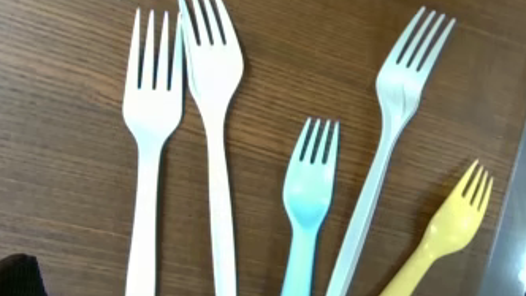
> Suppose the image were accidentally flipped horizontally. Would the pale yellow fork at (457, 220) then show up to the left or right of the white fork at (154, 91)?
left
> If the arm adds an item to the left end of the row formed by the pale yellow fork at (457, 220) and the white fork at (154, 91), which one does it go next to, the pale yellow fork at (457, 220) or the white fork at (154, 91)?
the white fork
